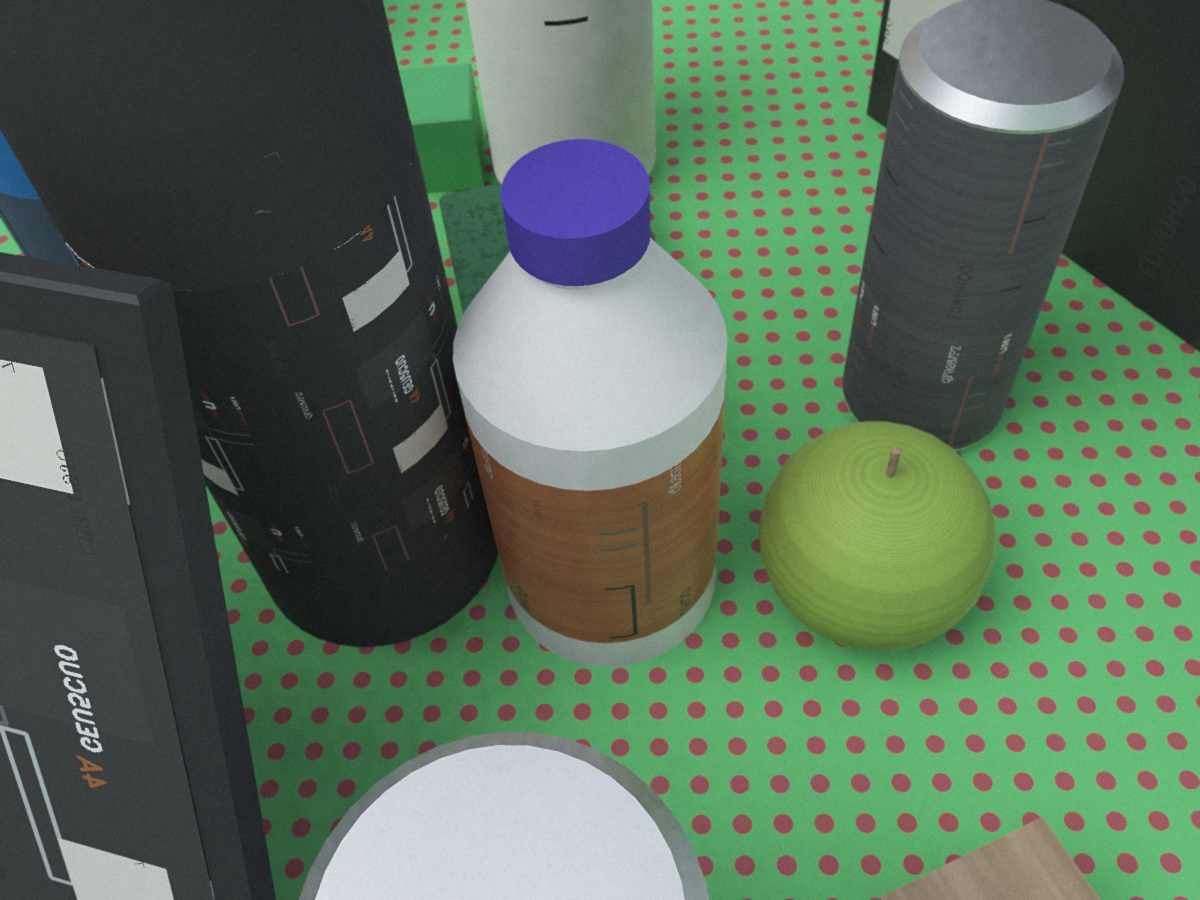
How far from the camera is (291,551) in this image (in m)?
0.30

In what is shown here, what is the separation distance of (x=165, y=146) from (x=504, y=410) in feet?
0.29

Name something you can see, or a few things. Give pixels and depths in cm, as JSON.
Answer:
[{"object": "cube", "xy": [446, 125], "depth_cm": 43.4}, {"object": "can", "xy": [973, 208], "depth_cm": 28.6}]

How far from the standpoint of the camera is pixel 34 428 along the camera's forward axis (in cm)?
18.3

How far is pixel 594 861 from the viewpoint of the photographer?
17.9cm

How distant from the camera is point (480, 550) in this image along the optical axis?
0.34 meters

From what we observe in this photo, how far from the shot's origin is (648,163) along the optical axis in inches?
17.58

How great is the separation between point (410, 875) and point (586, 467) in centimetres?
10.0

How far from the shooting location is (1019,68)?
0.27 meters

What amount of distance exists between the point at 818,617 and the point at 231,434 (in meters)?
0.16

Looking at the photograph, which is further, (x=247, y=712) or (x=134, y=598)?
(x=247, y=712)

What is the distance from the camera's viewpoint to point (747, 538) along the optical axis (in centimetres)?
35.6

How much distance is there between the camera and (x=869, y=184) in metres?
0.45

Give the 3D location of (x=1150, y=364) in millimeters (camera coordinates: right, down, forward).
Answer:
(186, -29, 388)

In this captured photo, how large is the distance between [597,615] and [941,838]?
106mm

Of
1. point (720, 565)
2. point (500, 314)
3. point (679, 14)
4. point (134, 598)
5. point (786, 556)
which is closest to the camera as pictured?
point (134, 598)

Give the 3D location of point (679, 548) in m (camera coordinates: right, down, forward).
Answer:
(0.020, 0.025, 0.293)

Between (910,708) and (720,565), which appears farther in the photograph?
(720,565)
